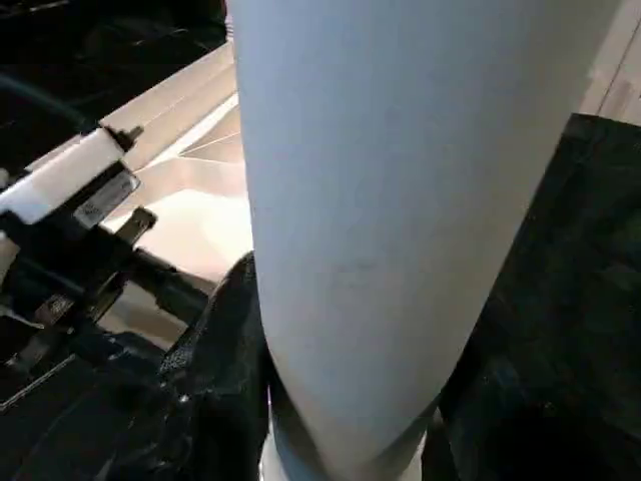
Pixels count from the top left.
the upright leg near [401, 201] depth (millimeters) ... 46
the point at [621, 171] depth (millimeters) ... 341
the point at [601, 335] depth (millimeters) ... 233
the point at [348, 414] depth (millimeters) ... 72
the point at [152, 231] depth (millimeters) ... 319
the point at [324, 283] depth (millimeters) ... 55
